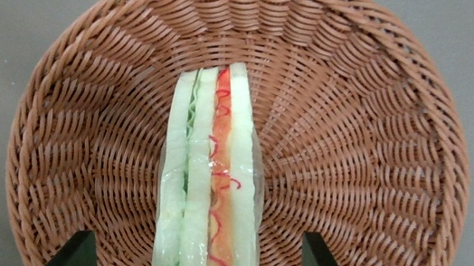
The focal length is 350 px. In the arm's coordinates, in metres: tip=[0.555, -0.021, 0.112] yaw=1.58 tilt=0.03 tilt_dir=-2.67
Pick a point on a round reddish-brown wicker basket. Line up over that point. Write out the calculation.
Round reddish-brown wicker basket: at (361, 111)
Where the gripper would land: (201, 237)
Error right in the picture ≈ 0.109 m
Error up in the picture ≈ 0.048 m
Picture right, in the arm's axes = (cos(yaw), sin(yaw)) = (cos(1.58), sin(1.58)) = (-0.009, 1.000)
Picture up, in the arm's axes = (-sin(yaw), cos(yaw)) = (-1.000, -0.009)
Move = error right * picture right + error up * picture up = 0.109 * (-0.009, 1.000) + 0.048 * (-1.000, -0.009) = (-0.049, 0.109) m
Goal = tip + move = (0.555, -0.021) + (-0.049, 0.109) = (0.506, 0.088) m
Length of the move = sqrt((-0.049)^2 + 0.109^2) = 0.120 m
Lined up before moving (within 0.02 m)? 0.120 >= 0.02, so no
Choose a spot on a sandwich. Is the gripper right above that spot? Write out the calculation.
Sandwich: at (210, 202)
Where the gripper would land: (201, 237)
Error right in the picture ≈ 0.004 m
Error up in the picture ≈ 0.012 m
Picture right, in the arm's axes = (cos(yaw), sin(yaw)) = (cos(1.58), sin(1.58)) = (-0.009, 1.000)
Picture up, in the arm's axes = (-sin(yaw), cos(yaw)) = (-1.000, -0.009)
Move = error right * picture right + error up * picture up = 0.004 * (-0.009, 1.000) + 0.012 * (-1.000, -0.009) = (-0.012, 0.004) m
Goal = tip + move = (0.555, -0.021) + (-0.012, 0.004) = (0.543, -0.017) m
Length of the move = sqrt((-0.012)^2 + 0.004^2) = 0.013 m
Lined up (within 0.02 m)? 0.013 < 0.02, so yes
